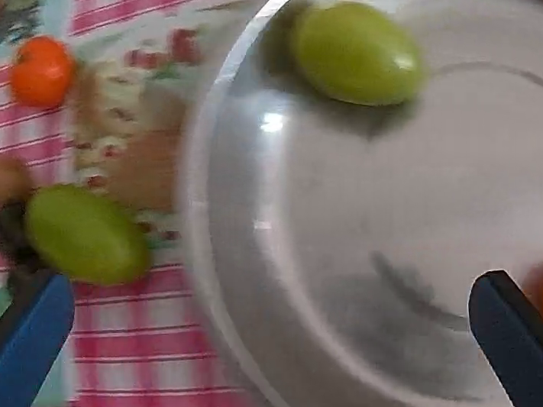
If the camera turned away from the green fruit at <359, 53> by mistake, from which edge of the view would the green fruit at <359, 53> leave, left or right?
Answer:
Right.
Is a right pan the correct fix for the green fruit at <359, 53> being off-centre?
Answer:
Yes.
